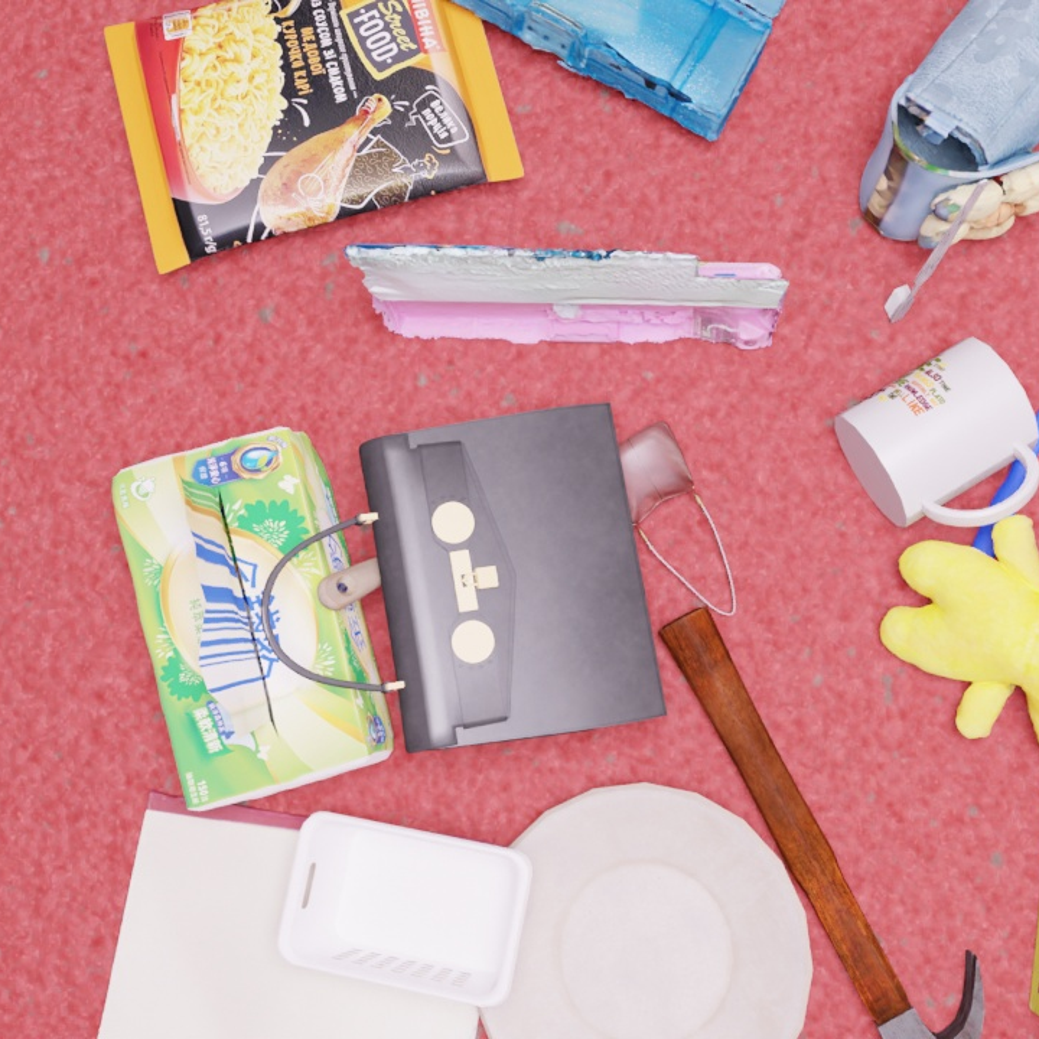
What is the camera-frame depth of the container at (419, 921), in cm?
71.7
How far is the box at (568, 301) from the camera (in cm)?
72.7
